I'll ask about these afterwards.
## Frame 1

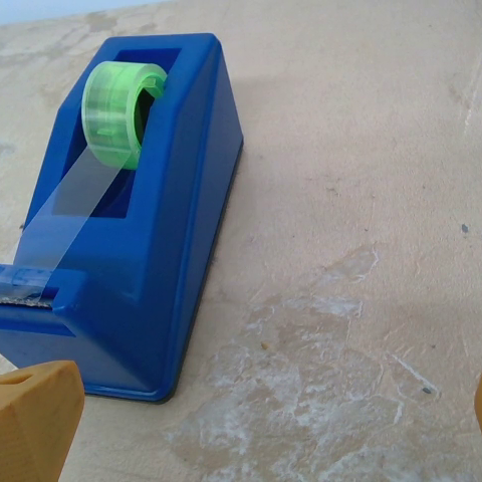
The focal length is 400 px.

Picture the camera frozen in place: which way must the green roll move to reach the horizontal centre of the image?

right

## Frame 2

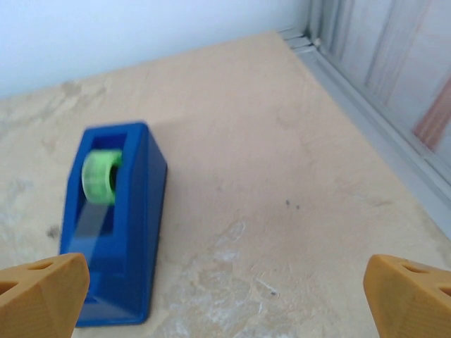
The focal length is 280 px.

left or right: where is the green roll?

left

